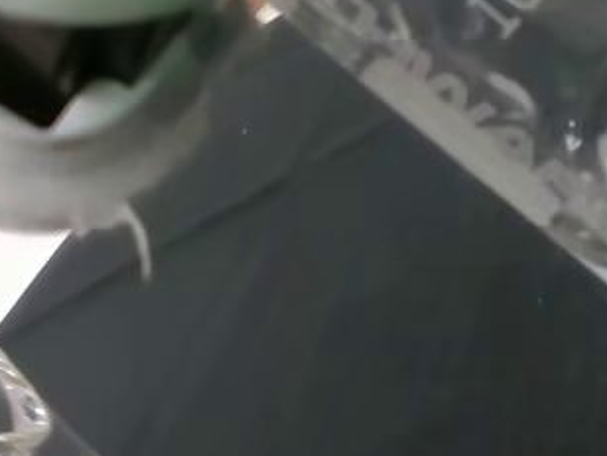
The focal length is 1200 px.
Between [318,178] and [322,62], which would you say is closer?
[318,178]

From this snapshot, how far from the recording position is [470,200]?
402 millimetres

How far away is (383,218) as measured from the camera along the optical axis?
1.444ft

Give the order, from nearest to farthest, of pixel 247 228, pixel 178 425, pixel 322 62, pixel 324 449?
pixel 324 449 < pixel 178 425 < pixel 247 228 < pixel 322 62

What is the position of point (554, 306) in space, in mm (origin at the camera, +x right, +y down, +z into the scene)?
(66, 21, 312)

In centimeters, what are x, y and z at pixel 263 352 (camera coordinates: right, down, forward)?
(-1.4, 4.3, 41.4)

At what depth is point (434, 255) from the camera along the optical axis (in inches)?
15.18

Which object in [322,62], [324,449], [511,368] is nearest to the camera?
[511,368]

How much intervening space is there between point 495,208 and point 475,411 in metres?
0.104

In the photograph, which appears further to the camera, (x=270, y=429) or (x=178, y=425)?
(x=178, y=425)

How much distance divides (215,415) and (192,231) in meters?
0.198

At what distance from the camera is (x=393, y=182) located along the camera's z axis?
0.460m

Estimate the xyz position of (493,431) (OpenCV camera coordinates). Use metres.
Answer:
(0.046, 0.049, 0.284)

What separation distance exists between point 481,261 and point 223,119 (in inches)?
15.34

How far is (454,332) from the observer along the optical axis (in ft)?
1.102

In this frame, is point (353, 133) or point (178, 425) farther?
point (353, 133)

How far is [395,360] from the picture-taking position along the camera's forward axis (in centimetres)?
34.6

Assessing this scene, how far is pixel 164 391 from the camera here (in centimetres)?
44.3

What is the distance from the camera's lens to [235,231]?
21.27 inches

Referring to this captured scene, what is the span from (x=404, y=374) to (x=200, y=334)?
148mm

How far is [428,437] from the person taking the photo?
0.989 feet

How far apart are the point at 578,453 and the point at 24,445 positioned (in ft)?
0.383

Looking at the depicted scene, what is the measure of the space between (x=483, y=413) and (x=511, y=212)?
98mm
